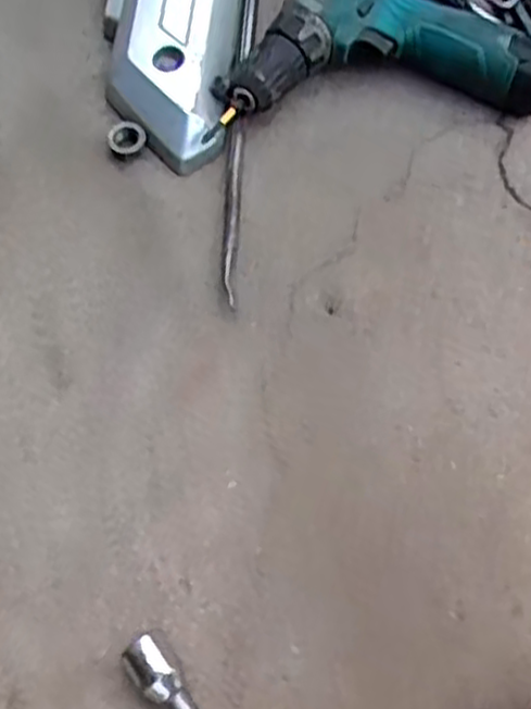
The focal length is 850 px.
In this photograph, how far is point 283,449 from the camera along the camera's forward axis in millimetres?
533

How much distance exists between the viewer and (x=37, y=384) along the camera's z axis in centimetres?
53.4

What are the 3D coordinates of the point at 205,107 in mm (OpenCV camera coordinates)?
(-41, -169, 576)

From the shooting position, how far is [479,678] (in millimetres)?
494

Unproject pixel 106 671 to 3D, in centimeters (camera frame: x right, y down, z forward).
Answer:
(-9.0, 17.9, 48.4)

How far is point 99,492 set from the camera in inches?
20.28

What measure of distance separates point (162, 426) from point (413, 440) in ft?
0.52

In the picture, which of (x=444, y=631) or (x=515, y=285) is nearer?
(x=444, y=631)

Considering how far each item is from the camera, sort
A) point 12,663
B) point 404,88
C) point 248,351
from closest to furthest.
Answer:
point 12,663, point 248,351, point 404,88

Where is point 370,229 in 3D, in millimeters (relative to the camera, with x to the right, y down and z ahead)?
(71, -84, 576)

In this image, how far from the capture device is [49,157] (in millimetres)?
585

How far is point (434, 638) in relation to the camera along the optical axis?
0.50 meters

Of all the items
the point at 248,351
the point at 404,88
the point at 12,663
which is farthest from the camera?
the point at 404,88

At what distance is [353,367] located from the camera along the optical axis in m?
0.55

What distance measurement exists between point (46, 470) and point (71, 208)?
0.18 m

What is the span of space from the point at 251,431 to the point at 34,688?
19.2 centimetres

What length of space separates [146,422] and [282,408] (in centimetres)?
8.6

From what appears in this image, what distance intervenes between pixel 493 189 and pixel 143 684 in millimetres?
393

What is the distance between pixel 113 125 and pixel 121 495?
0.855ft

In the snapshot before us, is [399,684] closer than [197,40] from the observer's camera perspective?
Yes

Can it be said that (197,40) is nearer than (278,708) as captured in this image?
No

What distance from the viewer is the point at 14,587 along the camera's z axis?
0.50m

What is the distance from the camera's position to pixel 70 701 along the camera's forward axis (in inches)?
18.82
